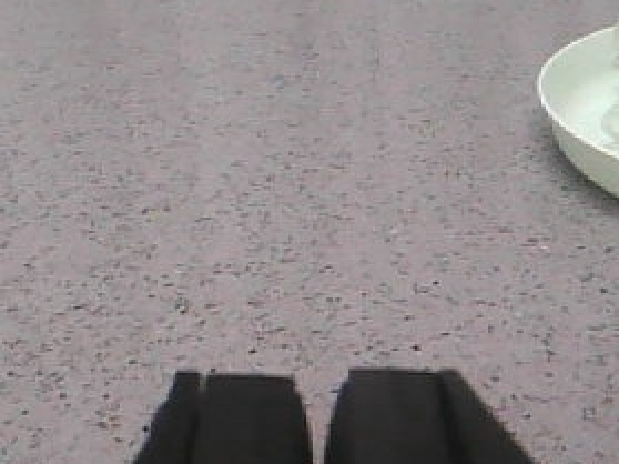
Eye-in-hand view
How much distance separates the camera from the point at (109, 258)? Use cm. A rough figure will do.
Answer: 33 cm.
How much distance separates the camera from the point at (260, 396)? Use cm. A rough figure will do.
Answer: 11 cm.
How much distance separates the camera from the point at (123, 329)? Use cm. A rough figure will do.
Answer: 29 cm.
